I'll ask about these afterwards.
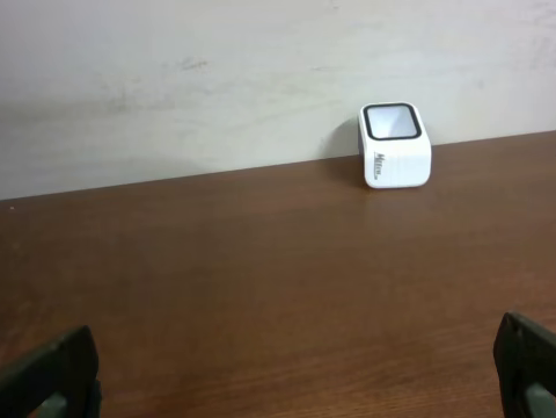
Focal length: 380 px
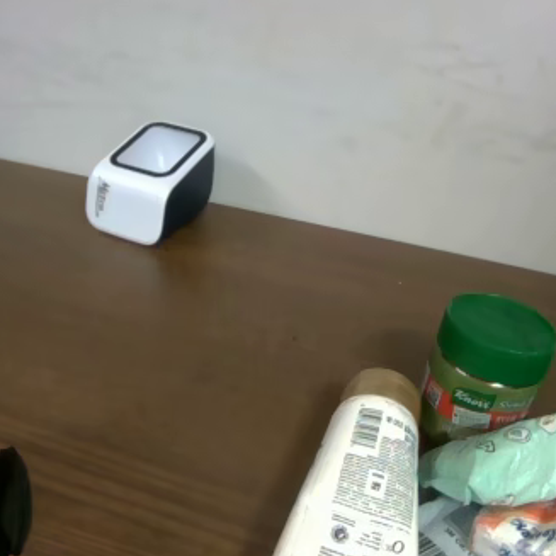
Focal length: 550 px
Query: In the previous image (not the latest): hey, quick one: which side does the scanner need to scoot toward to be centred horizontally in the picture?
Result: left
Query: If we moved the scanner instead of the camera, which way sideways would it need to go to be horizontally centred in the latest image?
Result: right
